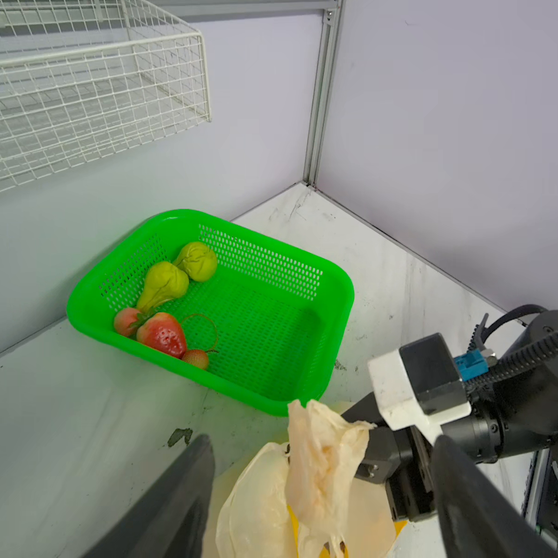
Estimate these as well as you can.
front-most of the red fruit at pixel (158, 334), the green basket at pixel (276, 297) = the red fruit
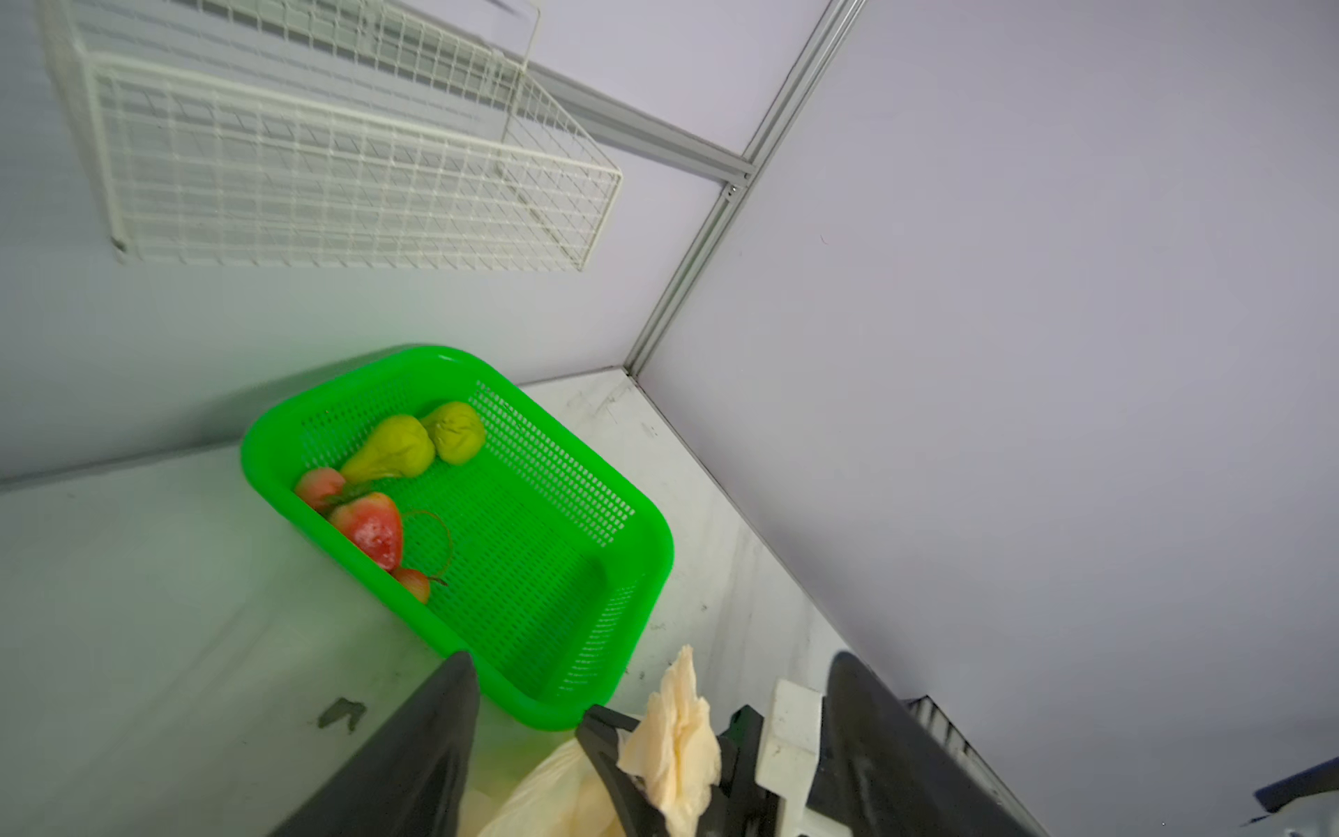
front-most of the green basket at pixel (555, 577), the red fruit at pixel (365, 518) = the red fruit
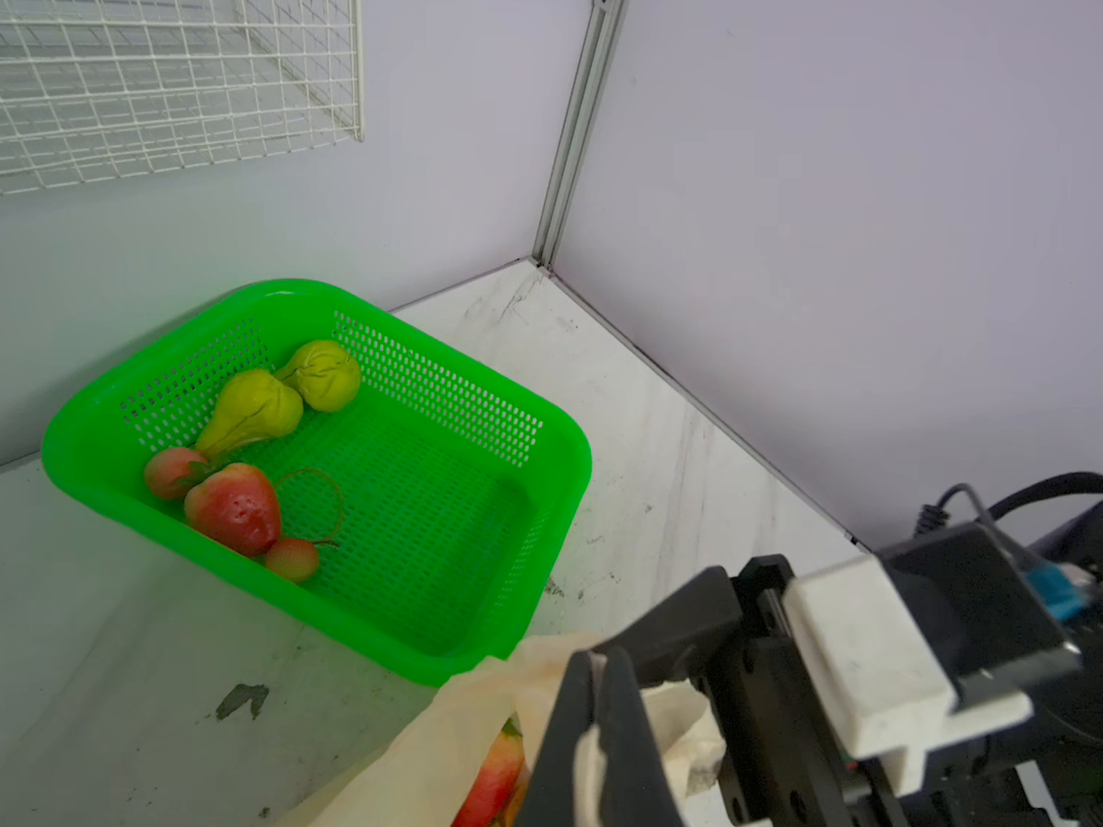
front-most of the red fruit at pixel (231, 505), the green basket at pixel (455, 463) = the red fruit
